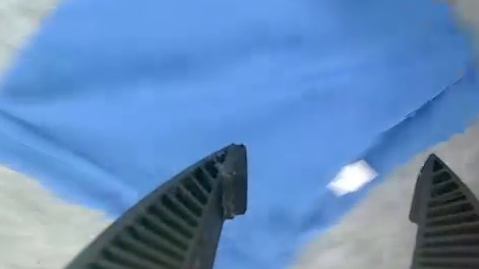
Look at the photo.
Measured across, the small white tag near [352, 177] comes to 1.3 centimetres.
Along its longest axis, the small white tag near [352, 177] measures 2.1 centimetres.
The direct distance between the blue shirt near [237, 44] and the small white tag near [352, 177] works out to 8.4 centimetres.
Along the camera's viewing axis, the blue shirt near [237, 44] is 20.9 centimetres out.
